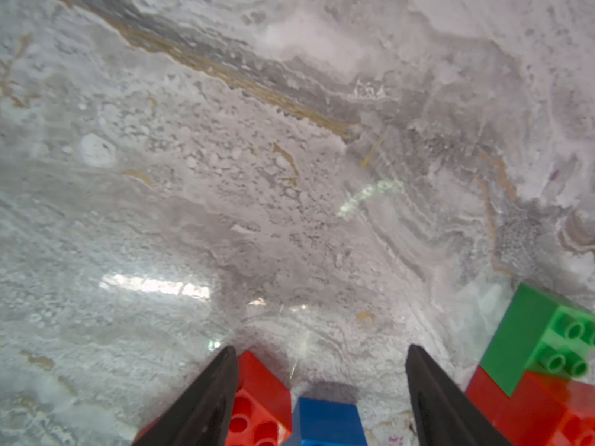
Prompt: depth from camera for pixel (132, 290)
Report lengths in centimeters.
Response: around 10.4cm

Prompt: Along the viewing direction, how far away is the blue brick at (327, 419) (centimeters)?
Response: around 11.9cm

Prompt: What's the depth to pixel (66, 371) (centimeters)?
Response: around 11.1cm

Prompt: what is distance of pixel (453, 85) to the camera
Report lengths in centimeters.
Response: around 9.2cm

